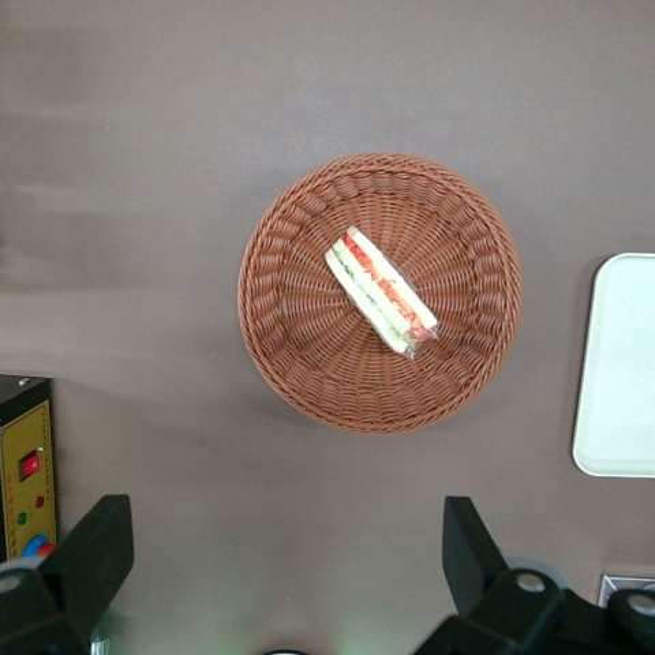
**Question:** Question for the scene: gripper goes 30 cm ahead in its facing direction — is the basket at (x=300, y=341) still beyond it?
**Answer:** yes

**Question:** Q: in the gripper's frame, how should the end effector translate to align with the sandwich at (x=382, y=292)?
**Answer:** right: 6.3 cm, then up: 3.4 cm

